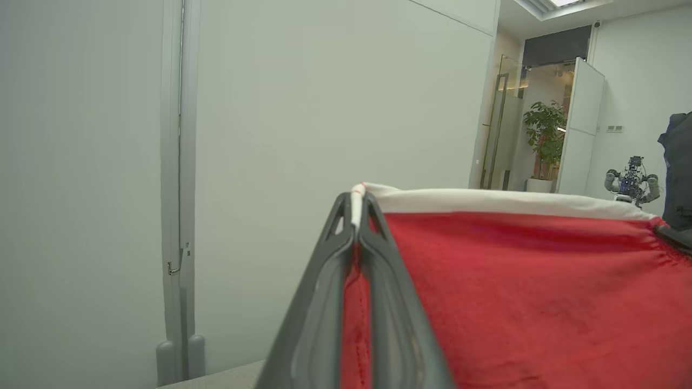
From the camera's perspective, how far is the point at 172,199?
0.575m

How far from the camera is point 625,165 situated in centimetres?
232.1

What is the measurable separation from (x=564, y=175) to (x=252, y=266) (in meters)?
2.914

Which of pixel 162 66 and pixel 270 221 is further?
pixel 270 221

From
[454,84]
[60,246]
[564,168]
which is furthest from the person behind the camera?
[564,168]

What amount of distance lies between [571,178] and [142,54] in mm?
3272

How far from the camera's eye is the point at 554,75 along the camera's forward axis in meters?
3.047

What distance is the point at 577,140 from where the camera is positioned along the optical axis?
238.9 cm

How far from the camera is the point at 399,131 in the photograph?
0.789m

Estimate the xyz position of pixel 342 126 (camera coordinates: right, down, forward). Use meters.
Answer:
(-0.007, -0.161, 0.709)

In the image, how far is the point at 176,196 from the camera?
578mm

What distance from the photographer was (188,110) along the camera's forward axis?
55.0cm

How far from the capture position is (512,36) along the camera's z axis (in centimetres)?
291.1

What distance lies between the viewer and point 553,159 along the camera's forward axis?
126.92 inches

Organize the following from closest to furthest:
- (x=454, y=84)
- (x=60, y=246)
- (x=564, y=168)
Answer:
(x=60, y=246)
(x=454, y=84)
(x=564, y=168)

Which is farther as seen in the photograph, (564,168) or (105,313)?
(564,168)

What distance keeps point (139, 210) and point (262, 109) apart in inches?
13.50

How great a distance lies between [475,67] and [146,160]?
3.180ft

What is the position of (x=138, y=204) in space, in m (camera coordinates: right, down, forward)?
(-0.437, 0.038, 0.546)

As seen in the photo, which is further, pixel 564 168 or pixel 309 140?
pixel 564 168

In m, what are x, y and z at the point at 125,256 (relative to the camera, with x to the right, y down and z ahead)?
(-0.469, 0.150, 0.547)

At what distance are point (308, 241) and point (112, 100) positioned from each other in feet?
1.762

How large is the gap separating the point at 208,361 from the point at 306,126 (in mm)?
672
